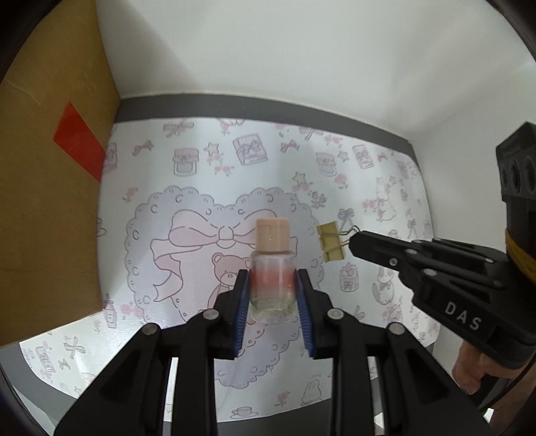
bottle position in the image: [272, 268]
